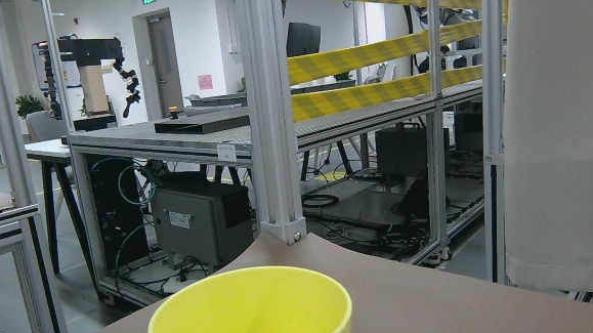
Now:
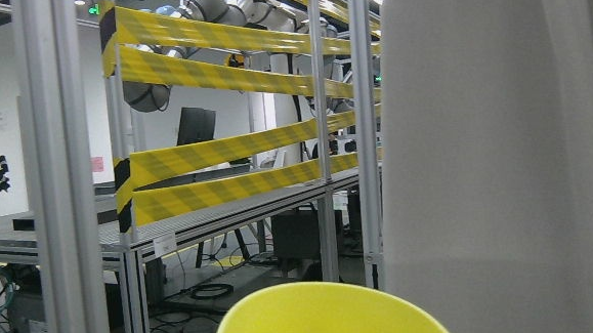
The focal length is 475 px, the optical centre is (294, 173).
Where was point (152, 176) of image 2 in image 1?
hidden
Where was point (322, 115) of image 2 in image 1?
[434, 26]
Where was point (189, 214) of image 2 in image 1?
[309, 121]
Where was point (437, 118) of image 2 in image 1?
[572, 17]
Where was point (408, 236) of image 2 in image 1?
[529, 135]
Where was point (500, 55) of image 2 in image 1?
out of view
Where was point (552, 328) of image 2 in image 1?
out of view
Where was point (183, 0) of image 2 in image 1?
out of view
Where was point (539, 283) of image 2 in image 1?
out of view
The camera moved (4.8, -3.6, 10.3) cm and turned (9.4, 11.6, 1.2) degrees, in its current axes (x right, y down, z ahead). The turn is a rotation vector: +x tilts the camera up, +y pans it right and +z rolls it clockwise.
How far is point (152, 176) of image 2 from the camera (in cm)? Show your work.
Same point in image 1: hidden, so can't triangulate
Depth ≈ 131.6 cm
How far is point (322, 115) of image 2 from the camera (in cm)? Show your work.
Same point in image 1: (434, 26)
Lens distortion: small
Without the rotation = (434, 26) rotated by (-9.4, -11.6, -1.2) degrees = (329, 110)
Disparity in x = 329 − 322 = 7 px, too small to triangulate
Depth ≈ 221.4 cm
